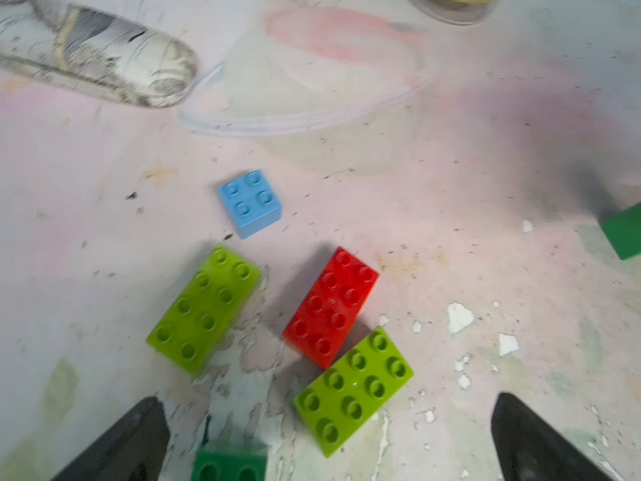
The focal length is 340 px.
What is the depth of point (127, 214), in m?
0.23
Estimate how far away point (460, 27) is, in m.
0.36
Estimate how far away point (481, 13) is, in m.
0.36
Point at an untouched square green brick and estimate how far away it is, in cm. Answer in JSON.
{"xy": [634, 231], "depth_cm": 25.0}
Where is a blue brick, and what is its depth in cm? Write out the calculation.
Location: (252, 206)
Edge pixels: (239, 178), (264, 227)
Apparent span = √((264 - 239)² + (227 - 178)²) = 55 px
Actual span ≈ 3.5 cm
Depth = focal length × actual span / apparent span = 340 × 3.5 / 55 = 21.6 cm
